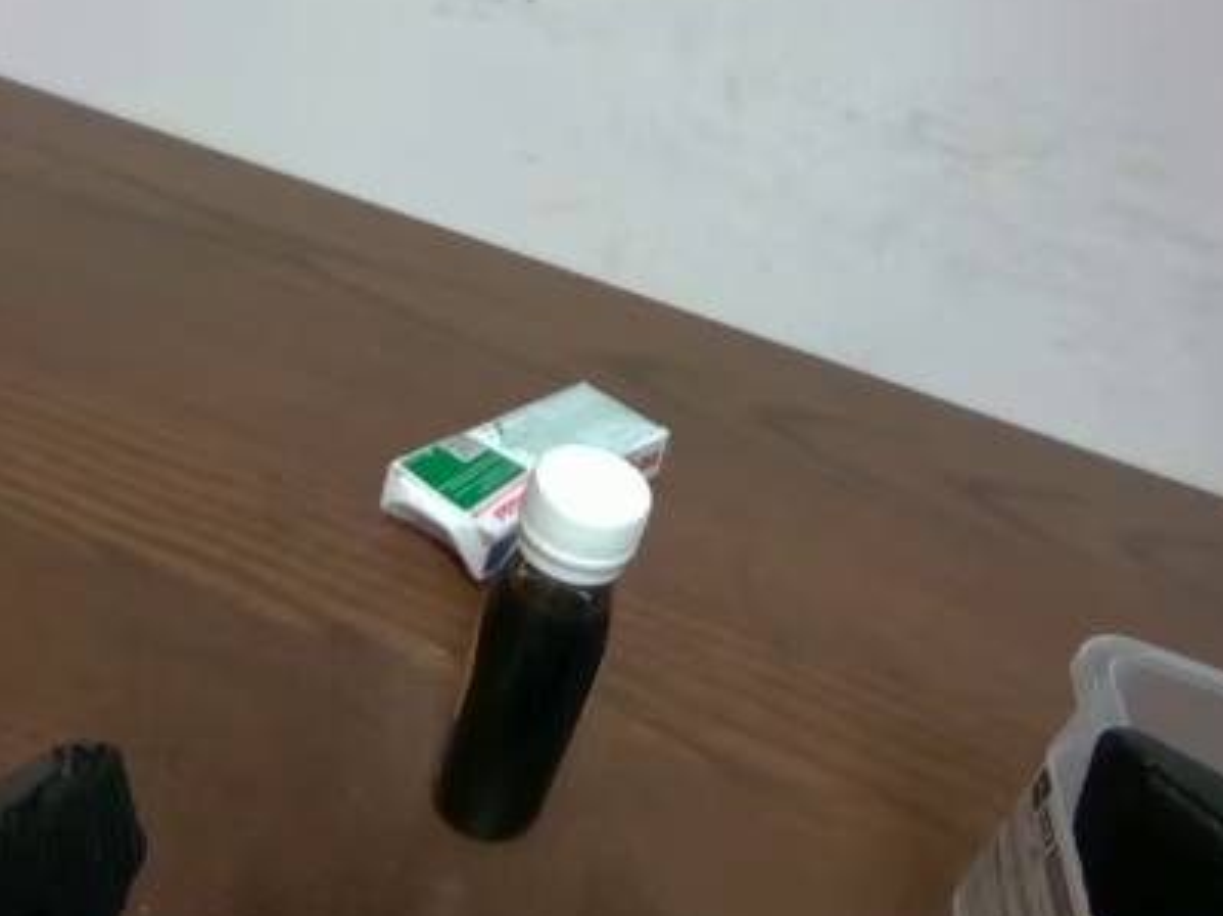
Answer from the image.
The dark bottle at (586,503) has a width of 31 mm.
